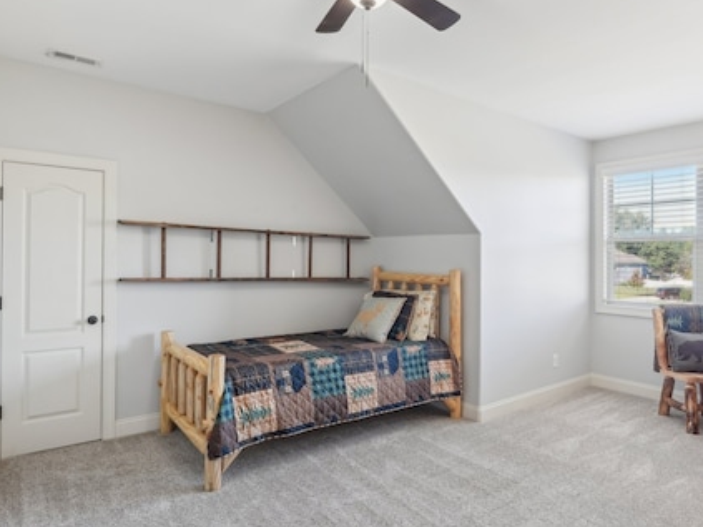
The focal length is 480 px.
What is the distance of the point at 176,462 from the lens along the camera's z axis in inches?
123

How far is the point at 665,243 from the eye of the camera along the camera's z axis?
4.52 metres

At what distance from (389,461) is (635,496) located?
141cm

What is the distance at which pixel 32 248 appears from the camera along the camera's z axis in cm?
322

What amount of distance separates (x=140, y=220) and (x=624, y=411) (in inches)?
167

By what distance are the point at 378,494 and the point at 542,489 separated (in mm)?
943

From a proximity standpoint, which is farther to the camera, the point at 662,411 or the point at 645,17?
the point at 662,411

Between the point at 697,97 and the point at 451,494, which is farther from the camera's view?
the point at 697,97

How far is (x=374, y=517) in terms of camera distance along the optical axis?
2488 millimetres

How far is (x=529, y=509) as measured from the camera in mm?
2572

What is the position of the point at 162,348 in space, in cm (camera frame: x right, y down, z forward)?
(-143, 64, 368)

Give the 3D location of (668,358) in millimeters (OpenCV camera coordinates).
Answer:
(2564, 760, 3914)

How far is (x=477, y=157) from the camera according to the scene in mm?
3922

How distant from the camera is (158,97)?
3.68 m

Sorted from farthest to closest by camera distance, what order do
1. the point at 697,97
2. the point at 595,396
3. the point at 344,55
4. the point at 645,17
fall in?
the point at 595,396 → the point at 697,97 → the point at 344,55 → the point at 645,17

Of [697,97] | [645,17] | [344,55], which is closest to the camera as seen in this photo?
[645,17]

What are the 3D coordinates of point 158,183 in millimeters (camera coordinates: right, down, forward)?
(-1474, -614, 3689)

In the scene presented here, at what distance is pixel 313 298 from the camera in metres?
4.51

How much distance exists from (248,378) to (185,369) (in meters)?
0.57

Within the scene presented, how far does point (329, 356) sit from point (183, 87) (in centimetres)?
227

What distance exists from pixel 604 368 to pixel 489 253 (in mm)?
2012

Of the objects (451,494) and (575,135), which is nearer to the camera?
(451,494)

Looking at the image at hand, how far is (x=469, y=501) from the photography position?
8.69ft
